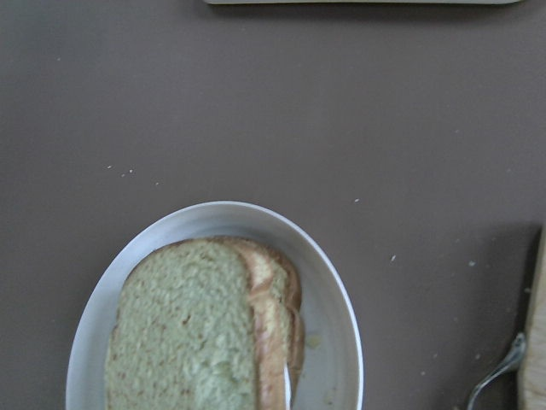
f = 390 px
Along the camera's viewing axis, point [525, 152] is twenty-two centimetres out.
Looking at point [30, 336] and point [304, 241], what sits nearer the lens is point [304, 241].
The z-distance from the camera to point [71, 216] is thirty-six centimetres.
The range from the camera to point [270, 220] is twenty-five centimetres.
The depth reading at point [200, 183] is thirty-one centimetres.
